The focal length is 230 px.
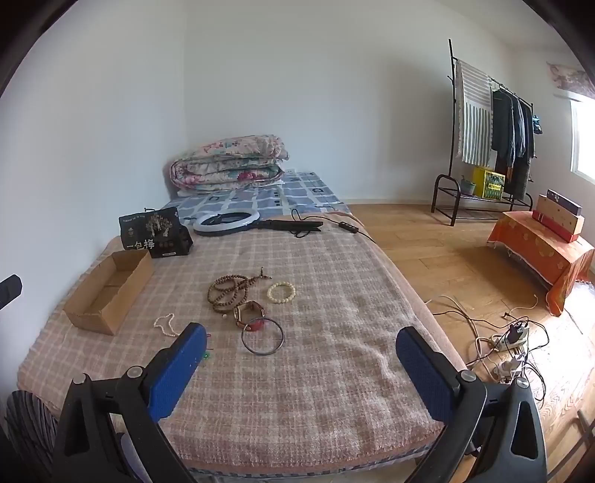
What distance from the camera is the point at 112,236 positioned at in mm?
719

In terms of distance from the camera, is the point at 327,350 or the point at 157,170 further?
the point at 157,170

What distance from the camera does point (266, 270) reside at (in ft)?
1.759

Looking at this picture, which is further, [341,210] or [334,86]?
[334,86]

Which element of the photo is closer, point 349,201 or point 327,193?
point 327,193

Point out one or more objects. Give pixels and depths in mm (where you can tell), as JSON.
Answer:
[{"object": "red strap", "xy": [251, 316], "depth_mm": 407}, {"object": "cream bead bracelet", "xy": [281, 292]}, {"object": "thin metal bangle", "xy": [262, 340]}]

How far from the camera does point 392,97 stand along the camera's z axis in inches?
59.24

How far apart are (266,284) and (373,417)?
0.343m

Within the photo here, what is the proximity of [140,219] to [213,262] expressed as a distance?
0.282 m

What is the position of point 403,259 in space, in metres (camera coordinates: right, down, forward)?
(0.587, 0.008, 1.190)

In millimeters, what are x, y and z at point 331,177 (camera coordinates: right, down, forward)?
(280, -688, 1853)

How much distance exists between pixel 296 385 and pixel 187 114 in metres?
1.969

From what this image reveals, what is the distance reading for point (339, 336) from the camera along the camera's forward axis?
363 millimetres

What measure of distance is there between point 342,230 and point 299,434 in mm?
598

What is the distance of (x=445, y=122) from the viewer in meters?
1.611

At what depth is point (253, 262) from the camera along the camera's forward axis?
56.9 cm

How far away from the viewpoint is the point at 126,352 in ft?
1.018

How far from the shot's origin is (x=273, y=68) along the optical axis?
1324 mm
